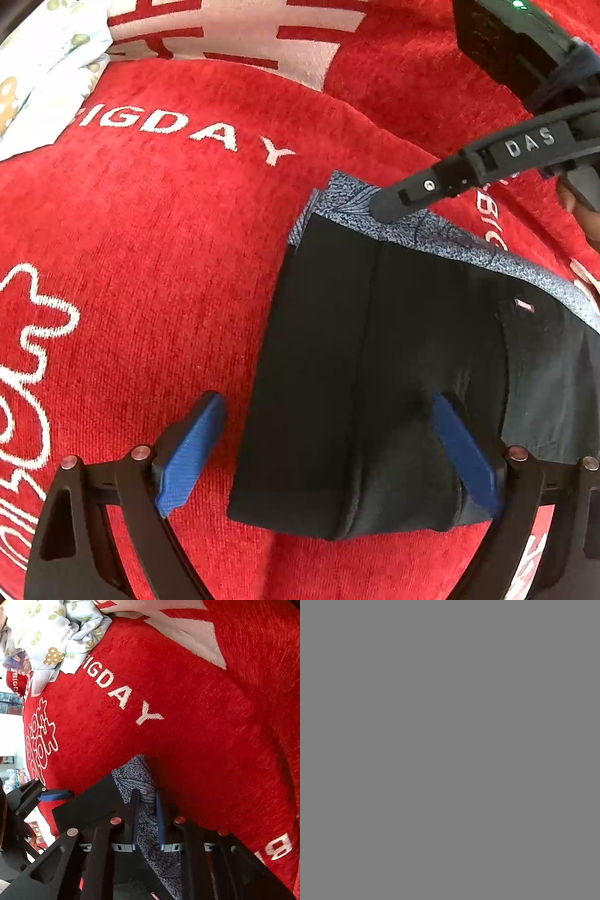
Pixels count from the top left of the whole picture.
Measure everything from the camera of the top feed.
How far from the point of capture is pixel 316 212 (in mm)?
150

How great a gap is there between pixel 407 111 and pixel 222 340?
23.6cm

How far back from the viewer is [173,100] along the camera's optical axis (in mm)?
155

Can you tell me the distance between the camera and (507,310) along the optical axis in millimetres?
139

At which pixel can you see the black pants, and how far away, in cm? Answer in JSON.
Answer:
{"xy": [396, 370], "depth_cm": 11.8}

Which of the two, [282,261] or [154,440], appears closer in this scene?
[154,440]

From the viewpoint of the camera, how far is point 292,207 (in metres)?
0.167

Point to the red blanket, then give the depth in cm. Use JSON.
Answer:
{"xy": [142, 259], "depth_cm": 12.1}

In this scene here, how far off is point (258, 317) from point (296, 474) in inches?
2.88

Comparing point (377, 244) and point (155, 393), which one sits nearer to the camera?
point (155, 393)

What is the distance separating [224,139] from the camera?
162 millimetres

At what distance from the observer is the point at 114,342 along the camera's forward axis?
0.343 feet

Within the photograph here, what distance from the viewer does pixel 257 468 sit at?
0.315 feet

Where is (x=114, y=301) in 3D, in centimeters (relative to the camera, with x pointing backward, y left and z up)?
(-11.0, 8.5, 0.0)

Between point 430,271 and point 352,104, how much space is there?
7.06 inches

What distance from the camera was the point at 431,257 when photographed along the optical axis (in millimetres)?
147

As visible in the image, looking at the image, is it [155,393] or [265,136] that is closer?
[155,393]

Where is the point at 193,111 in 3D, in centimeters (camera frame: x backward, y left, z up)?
(-15.8, 7.9, 13.4)

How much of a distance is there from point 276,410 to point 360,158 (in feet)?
0.638
